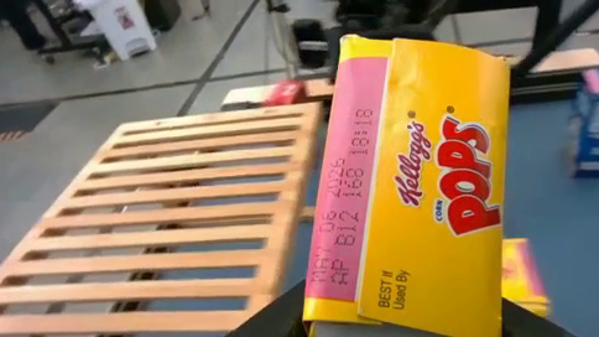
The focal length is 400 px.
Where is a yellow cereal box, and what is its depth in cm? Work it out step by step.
Pixel: (404, 304)
Edges: (317, 200), (501, 214)
Size in the image = √((501 - 317)² + (214 - 200)²) = 185 px
Physical size ≈ 3.5 cm
Depth = focal length × physical size / size in the image = 400 × 3.5 / 185 = 7.6 cm
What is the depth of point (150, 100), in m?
2.92
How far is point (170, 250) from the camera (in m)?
0.33
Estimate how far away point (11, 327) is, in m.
0.29
